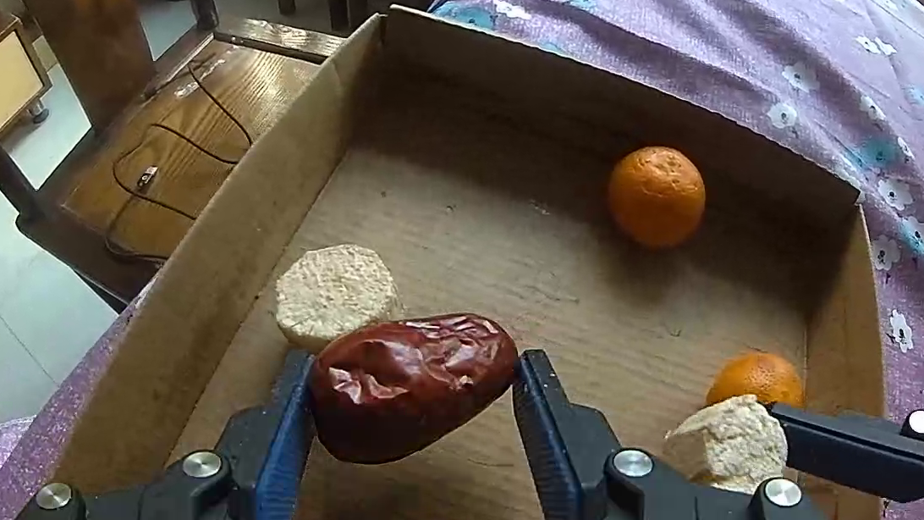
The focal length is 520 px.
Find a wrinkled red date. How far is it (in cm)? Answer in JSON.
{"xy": [411, 398], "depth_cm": 9.6}
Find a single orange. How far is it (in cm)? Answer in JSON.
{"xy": [657, 196], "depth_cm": 15.6}
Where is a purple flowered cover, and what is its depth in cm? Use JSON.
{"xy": [758, 12], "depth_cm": 27.7}
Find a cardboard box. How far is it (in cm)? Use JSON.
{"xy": [284, 156], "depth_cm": 15.6}
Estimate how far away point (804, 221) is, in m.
0.169
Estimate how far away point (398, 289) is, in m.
0.161
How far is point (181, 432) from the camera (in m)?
0.133
